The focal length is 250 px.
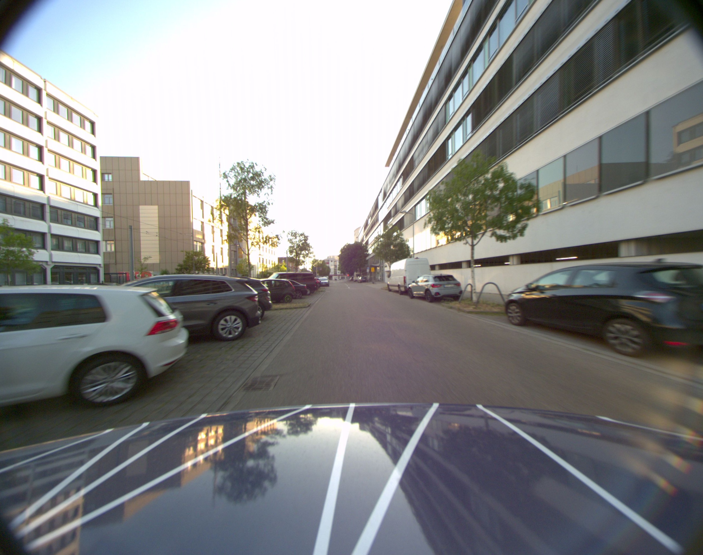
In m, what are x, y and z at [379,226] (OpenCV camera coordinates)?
(6.15, -12.59, 57.41)

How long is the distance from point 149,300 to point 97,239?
42.6 metres

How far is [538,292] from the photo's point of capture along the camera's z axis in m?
5.90

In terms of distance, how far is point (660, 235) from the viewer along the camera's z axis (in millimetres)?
7411

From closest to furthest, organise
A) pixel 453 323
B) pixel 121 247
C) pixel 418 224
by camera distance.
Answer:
pixel 453 323 < pixel 418 224 < pixel 121 247

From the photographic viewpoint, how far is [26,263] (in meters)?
17.4

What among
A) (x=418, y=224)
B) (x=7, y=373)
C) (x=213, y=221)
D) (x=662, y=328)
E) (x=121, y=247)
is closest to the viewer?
(x=7, y=373)

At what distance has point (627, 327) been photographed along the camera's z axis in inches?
164

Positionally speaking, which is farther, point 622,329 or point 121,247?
point 121,247

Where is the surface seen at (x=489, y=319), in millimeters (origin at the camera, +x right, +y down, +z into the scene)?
(4647, 1329, 8399)

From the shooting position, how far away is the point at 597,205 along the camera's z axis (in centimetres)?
918

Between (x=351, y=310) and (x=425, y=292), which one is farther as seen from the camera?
(x=425, y=292)

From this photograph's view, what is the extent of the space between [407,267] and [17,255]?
87.1 ft

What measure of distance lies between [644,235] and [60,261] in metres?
47.5

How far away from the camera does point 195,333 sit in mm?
5523

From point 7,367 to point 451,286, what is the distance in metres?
12.9

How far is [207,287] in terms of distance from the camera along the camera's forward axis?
232 inches

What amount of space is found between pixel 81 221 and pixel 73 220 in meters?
3.83

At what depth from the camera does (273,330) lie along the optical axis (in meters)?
7.86

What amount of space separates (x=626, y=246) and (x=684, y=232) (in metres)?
1.62

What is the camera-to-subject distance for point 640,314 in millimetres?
3814

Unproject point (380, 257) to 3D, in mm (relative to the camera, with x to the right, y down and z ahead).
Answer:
(3047, -2541, 27065)

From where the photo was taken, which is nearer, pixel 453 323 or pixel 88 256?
pixel 453 323
